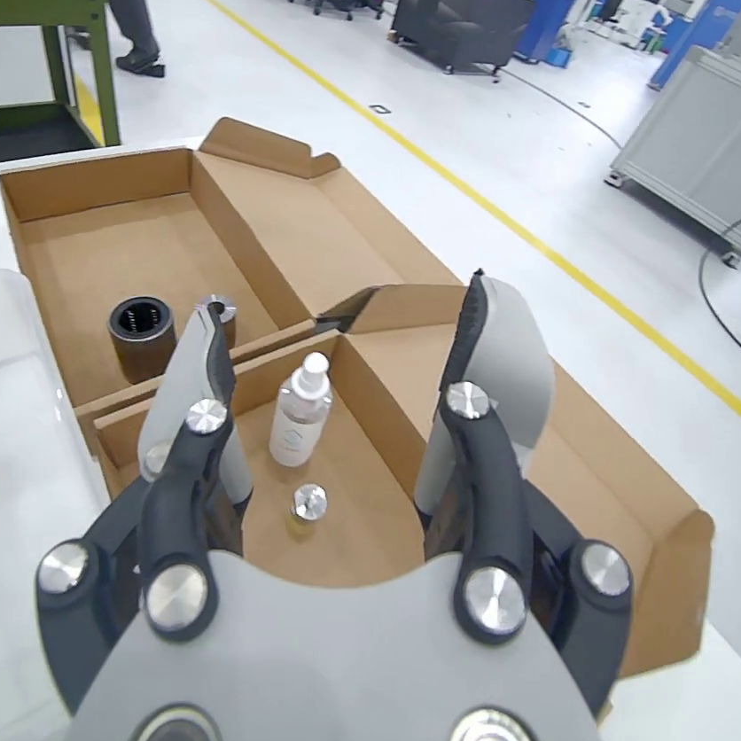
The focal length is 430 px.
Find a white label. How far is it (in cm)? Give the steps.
Pixel: (292, 440)
Edges: (271, 434), (314, 445)
Apparent span = sqrt((314 - 271)^2 + (445 - 434)^2) = 44 px
Actual span: about 3.5 cm
Depth = focal length * actual span / apparent span = 430 * 3.5 / 44 = 34.2 cm
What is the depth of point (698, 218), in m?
2.356
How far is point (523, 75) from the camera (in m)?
3.984
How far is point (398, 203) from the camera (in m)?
1.838
